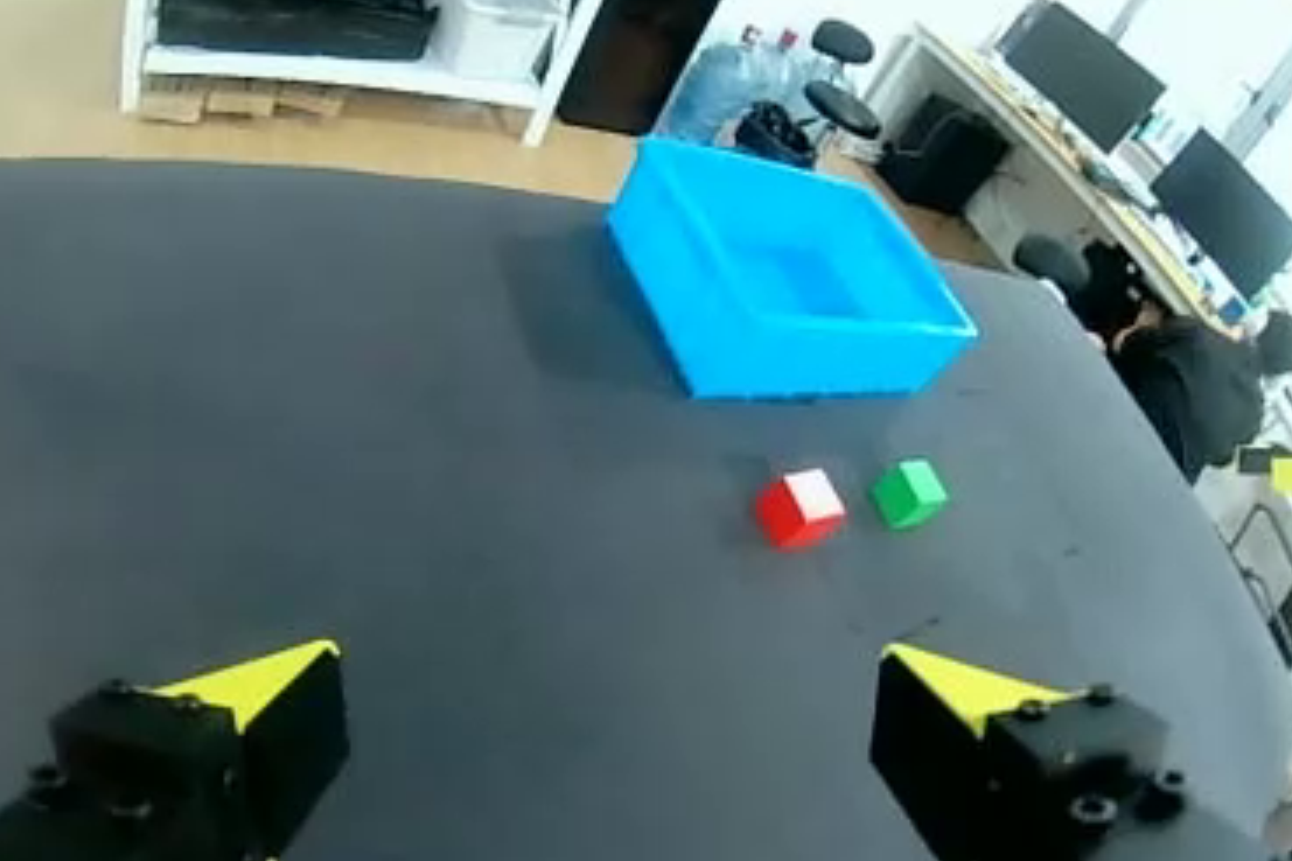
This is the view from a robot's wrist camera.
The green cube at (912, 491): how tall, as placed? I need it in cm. 2.8 cm
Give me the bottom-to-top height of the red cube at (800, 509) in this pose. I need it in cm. 2.6 cm
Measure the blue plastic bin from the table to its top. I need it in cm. 7.2 cm
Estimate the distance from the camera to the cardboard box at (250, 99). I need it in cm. 153.2 cm
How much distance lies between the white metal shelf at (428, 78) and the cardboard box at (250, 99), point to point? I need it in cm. 45.6 cm
